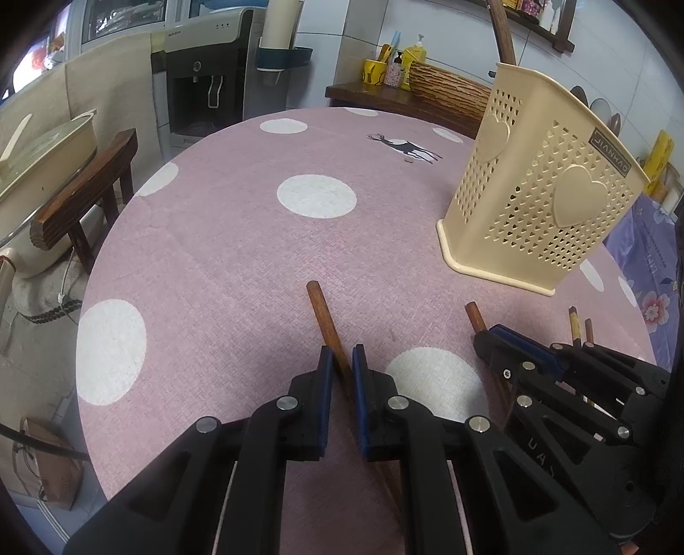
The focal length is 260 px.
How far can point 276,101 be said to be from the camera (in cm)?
68.4

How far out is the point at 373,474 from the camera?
3.81 inches

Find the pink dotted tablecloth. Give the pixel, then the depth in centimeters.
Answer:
(256, 238), 17.3 centimeters

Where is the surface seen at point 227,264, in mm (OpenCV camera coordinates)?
(-73, -14, 155)

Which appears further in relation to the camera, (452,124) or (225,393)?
(452,124)

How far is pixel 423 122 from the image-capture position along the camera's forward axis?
0.469 m

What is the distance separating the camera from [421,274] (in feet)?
0.584

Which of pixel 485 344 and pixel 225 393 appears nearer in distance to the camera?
pixel 225 393

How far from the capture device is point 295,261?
16.6 cm

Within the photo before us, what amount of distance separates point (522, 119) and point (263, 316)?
0.598 ft

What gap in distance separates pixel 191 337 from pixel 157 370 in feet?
0.089

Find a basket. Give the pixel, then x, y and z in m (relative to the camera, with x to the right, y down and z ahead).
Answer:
(427, 81), at (0.247, -0.597, 0.559)

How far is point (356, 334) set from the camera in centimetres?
14.1

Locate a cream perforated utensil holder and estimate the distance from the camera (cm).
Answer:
[538,200], 12.6 cm

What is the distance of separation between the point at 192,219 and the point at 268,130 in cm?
20.4

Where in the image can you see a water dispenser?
(210, 72)

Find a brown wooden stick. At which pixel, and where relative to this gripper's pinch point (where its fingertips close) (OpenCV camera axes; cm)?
(323,316), offset (-1.0, -1.9, 1.2)

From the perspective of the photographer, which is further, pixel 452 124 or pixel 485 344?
pixel 452 124

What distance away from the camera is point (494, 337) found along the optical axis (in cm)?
12.8

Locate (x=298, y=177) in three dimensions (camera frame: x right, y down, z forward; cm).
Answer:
(-4.2, -10.3, 23.0)

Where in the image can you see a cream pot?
(46, 149)

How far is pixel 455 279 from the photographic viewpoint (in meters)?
0.181

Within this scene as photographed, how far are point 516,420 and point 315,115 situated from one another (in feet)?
1.527
